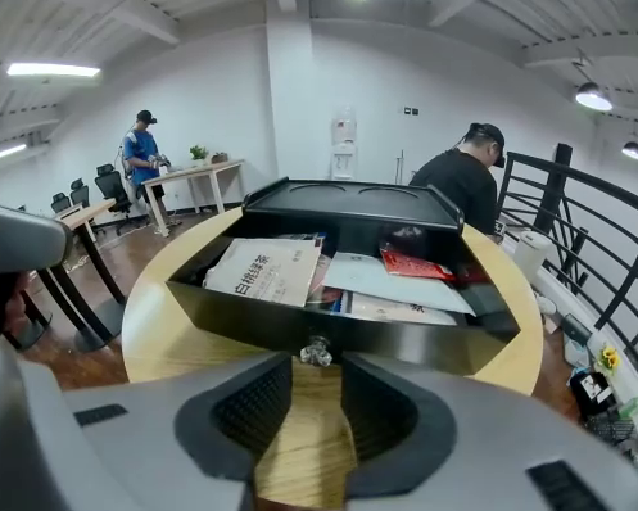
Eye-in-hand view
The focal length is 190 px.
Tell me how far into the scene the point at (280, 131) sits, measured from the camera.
around 221.1cm
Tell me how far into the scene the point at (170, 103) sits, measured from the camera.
around 198.4cm
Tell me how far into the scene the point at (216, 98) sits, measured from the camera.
around 205.3cm
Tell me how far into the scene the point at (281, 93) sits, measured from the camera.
around 196.5cm
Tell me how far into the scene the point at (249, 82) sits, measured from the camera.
around 198.9cm
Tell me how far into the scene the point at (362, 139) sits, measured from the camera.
around 239.3cm
